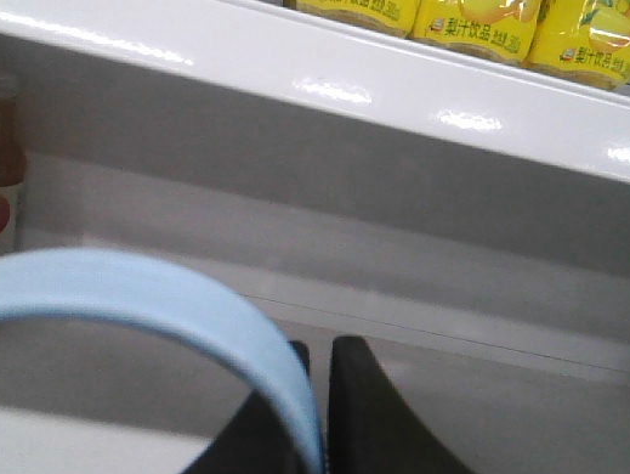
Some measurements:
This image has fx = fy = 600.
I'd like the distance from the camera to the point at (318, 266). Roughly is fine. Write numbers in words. Sixty-one centimetres.
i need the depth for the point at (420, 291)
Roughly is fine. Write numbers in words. Sixty-three centimetres.
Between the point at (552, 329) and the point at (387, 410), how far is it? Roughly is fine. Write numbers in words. Sixty-three centimetres.
